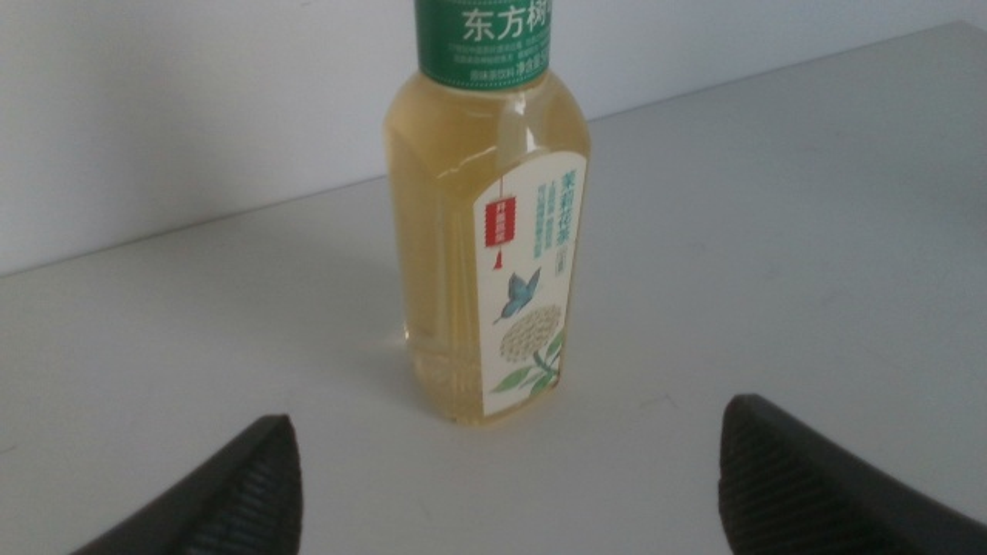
Does the hand's line of travel pass the tea bottle near 486,232 at a distance of 0.02 m or less?
Answer: yes
find the forward offset of the tea bottle near 486,232 from the fingertips along the tool axis
Answer: Approx. 0.12 m.
